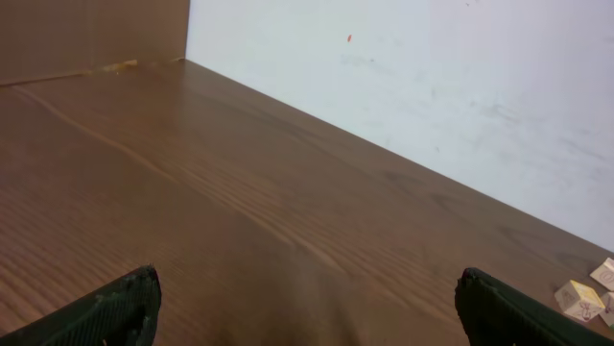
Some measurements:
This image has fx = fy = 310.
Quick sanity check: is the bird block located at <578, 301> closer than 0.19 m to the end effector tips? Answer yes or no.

no

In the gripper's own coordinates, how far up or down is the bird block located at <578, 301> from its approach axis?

0.224 m down

